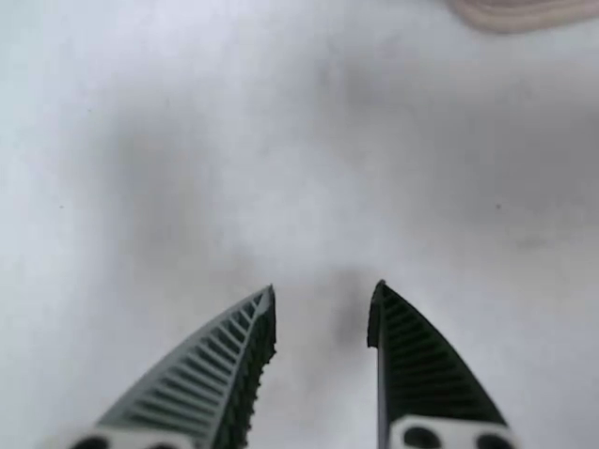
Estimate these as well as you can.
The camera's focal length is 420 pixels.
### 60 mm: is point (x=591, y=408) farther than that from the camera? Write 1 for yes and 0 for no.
1

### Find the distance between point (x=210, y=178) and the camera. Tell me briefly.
The depth is 188 mm.

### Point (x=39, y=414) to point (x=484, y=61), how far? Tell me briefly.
Best guess: 254 mm.

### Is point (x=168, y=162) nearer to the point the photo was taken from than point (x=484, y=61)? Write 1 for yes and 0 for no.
0

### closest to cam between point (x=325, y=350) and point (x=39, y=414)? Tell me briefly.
Point (x=325, y=350).

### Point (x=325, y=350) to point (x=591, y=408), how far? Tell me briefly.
Best guess: 89 mm.

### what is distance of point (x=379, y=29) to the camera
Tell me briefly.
Roughly 170 mm.

